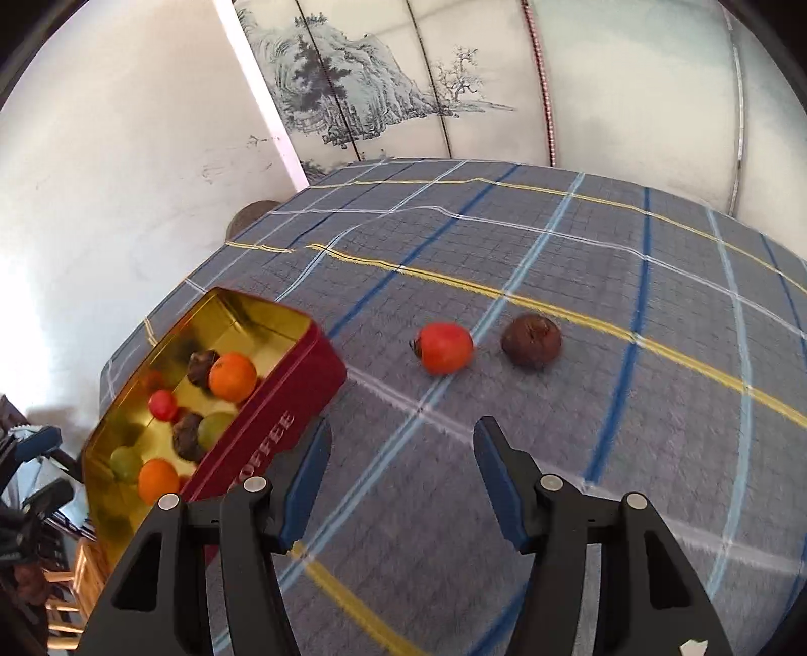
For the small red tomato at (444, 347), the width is 3.2 centimetres.
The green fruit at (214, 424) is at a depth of 17.3 centimetres.
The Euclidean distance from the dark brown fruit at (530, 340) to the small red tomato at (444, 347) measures 5.1 centimetres.
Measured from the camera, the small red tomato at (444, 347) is 17.7 centimetres away.
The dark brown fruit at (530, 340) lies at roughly 16.9 centimetres from the camera.
